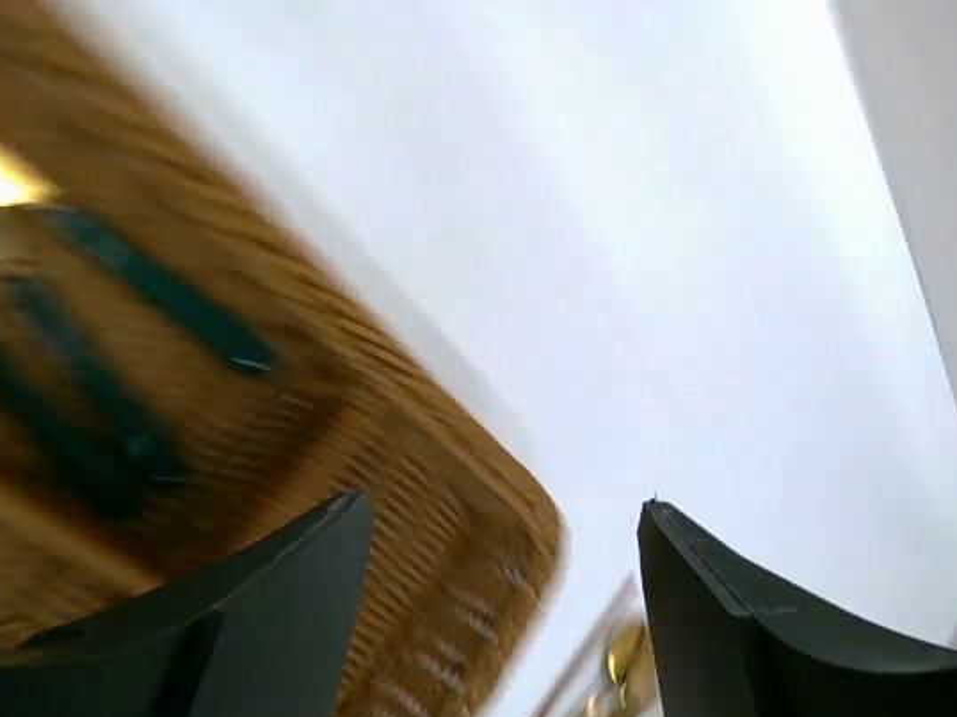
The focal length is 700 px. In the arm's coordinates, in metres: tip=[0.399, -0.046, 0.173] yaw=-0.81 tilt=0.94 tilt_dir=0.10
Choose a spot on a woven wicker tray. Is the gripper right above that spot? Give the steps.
Woven wicker tray: pixel (351, 417)
Going straight down, the gripper lands at: (262, 422)
Gap right in the picture ≈ 0.015 m
Gap up in the picture ≈ 0.006 m
Picture right, in the arm's axes = (cos(yaw), sin(yaw)) = (cos(-0.81), sin(-0.81)) = (0.689, -0.724)
Picture up, in the arm's axes = (-sin(yaw), cos(yaw)) = (0.724, 0.689)
Move = gap right · picture right + gap up · picture up = 0.015 · (0.689, -0.724) + 0.006 · (0.724, 0.689) = (0.015, -0.007) m
Goal = tip + move = (0.399, -0.046) + (0.015, -0.007) = (0.414, -0.053) m
Distance to move = √(0.015² + (-0.007)²) = 0.017 m
Lined up (within 0.02 m)? 0.017 < 0.02, so yes
